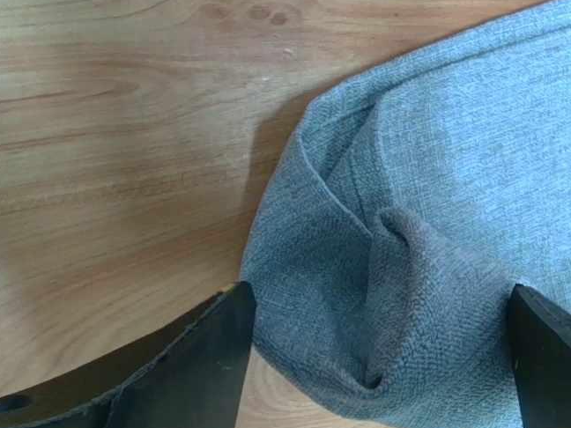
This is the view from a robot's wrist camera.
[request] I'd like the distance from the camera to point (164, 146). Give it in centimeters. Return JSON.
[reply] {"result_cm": 15.2}
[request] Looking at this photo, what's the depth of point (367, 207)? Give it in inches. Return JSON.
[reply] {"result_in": 6.7}
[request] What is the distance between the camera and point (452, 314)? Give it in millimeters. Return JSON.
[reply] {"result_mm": 129}
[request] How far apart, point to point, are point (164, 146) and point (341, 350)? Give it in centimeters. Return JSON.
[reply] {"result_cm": 6.8}
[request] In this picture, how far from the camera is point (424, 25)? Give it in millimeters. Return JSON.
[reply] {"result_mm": 168}
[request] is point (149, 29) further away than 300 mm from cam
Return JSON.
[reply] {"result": false}
